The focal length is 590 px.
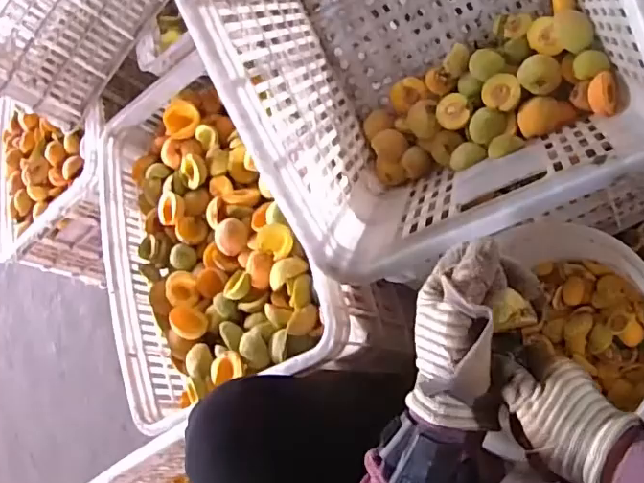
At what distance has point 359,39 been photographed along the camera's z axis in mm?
733

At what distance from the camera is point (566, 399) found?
344mm

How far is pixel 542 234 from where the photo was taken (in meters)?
0.596

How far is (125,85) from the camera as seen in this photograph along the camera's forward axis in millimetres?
1135

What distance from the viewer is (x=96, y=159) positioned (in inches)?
37.46

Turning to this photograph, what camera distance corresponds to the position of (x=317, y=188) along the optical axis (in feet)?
1.961

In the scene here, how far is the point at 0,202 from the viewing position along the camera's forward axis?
3.726 ft

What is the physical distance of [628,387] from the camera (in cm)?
62.8
